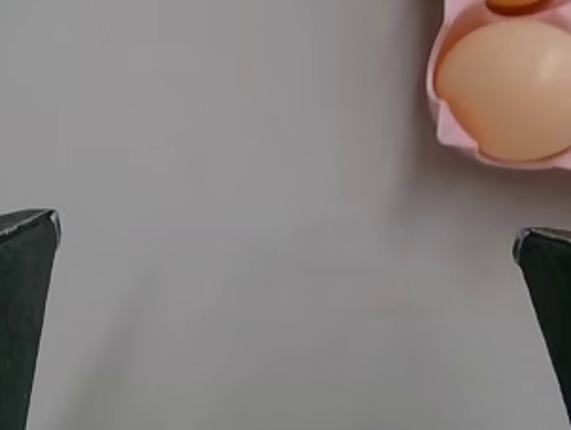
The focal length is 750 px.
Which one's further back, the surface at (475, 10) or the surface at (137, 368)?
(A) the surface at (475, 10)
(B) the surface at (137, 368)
A
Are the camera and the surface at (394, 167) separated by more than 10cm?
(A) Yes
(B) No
A
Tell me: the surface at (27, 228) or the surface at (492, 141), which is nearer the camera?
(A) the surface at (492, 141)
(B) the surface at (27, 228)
B
